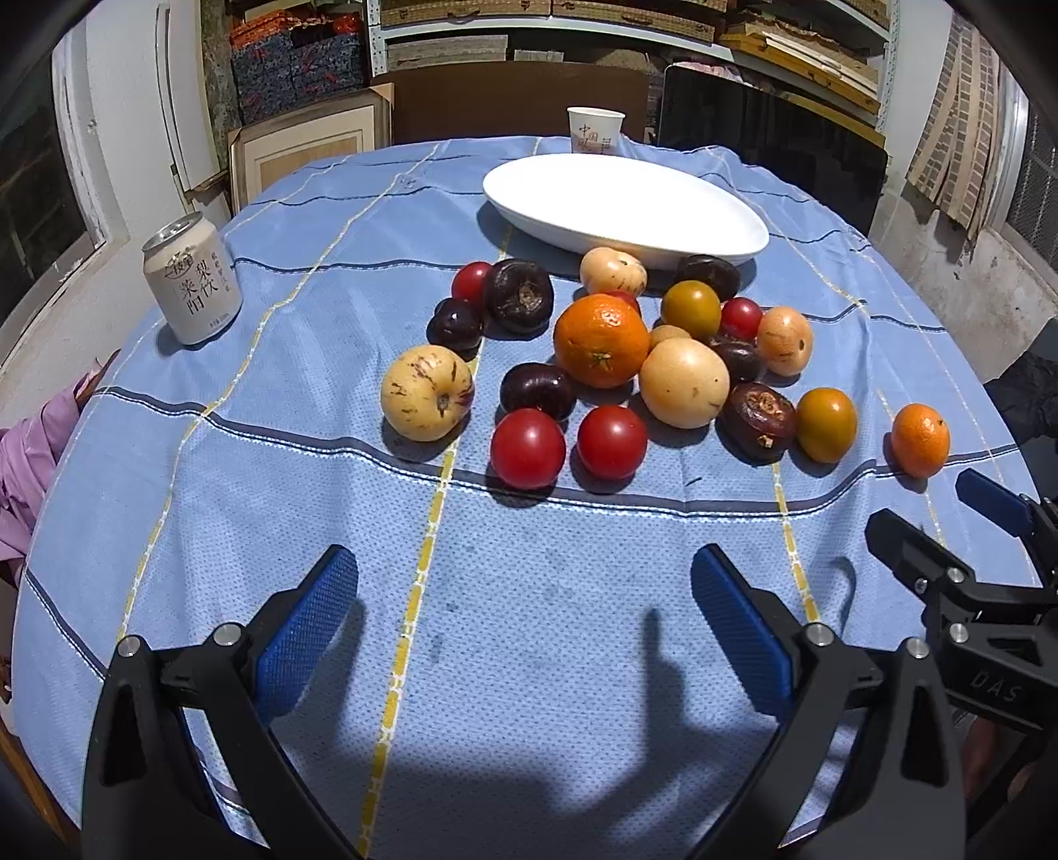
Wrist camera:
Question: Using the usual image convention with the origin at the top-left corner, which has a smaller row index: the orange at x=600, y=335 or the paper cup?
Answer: The paper cup

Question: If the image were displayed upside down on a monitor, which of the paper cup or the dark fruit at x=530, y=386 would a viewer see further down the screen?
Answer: The paper cup

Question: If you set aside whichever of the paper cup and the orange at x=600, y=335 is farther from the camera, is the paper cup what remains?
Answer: No

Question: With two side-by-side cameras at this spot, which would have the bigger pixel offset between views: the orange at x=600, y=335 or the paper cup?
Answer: The orange

